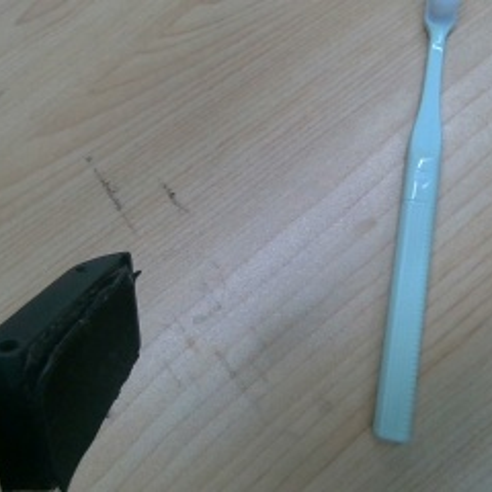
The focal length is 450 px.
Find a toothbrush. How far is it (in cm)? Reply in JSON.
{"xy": [406, 312], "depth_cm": 15.6}
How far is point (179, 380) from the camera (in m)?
0.167
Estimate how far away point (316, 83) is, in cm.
18.2
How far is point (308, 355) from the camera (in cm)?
16.2
